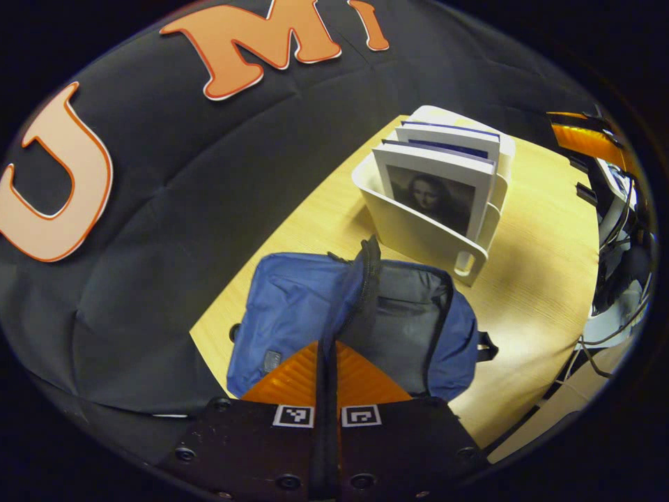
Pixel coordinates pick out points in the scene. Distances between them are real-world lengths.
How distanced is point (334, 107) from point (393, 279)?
0.46 m

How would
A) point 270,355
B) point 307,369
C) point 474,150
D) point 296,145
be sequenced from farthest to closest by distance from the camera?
point 296,145
point 270,355
point 474,150
point 307,369

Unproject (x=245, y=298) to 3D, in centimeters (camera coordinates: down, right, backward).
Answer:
(13.0, -21.2, -49.4)

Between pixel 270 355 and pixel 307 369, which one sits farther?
pixel 270 355

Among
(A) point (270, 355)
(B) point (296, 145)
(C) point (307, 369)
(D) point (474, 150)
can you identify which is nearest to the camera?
(C) point (307, 369)

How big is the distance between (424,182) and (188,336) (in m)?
0.67

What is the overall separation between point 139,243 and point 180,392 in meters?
0.53

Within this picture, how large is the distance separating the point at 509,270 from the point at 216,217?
0.59 metres

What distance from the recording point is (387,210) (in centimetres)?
34.6

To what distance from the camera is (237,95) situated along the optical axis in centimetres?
26.4

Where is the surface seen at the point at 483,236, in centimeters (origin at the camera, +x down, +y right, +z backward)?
(-3.3, 28.5, -35.4)

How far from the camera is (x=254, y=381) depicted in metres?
0.29

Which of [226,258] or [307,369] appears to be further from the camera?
[226,258]

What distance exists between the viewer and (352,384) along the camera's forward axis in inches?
3.49

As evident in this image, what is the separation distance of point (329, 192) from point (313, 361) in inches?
20.78

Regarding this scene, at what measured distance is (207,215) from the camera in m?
0.36

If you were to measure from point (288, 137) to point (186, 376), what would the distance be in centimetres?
76.5

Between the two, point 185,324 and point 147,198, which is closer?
point 147,198

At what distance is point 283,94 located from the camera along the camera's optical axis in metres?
0.33

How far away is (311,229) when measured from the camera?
0.55 m

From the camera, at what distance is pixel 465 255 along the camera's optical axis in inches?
12.24

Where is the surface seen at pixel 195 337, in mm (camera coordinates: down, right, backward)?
(268, -373, -476)

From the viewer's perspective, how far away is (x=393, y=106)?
58.8 centimetres
